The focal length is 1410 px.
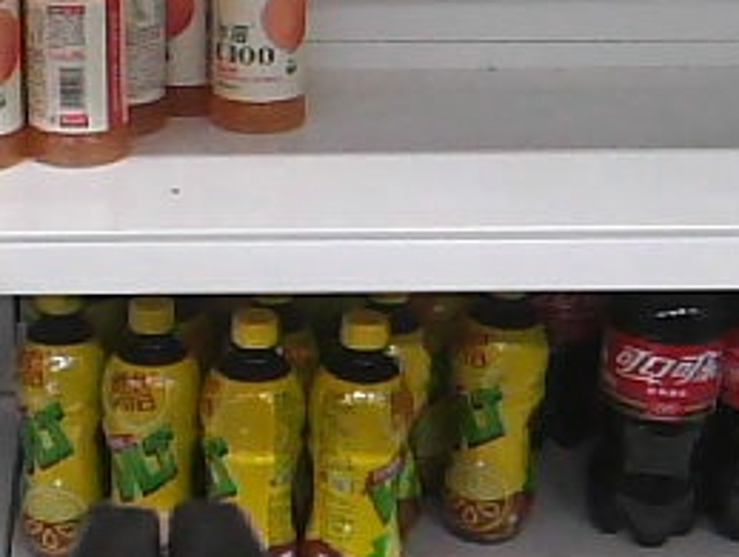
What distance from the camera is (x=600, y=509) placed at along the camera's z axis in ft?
3.493

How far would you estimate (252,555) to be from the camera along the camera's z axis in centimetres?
10.4

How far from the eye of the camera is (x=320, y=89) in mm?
1034

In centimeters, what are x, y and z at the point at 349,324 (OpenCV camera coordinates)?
(-1.3, 2.9, 88.7)

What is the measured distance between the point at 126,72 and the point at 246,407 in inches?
8.84

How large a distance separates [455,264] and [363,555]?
9.54 inches

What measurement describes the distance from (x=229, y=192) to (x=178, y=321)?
12.7 centimetres

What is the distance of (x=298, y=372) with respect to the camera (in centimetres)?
91.6

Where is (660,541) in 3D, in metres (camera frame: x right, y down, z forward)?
(0.202, 0.186, 1.053)

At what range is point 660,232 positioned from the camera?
0.809m

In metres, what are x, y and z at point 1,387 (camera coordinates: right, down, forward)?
(-0.311, 0.093, 1.174)

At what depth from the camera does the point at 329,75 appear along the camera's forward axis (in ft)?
3.497

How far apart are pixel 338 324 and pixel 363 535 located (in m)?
0.138

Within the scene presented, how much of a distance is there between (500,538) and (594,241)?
32.0 cm

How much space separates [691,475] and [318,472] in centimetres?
28.6

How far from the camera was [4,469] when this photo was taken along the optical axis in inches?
42.64

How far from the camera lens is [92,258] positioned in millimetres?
760

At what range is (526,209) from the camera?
0.830 metres
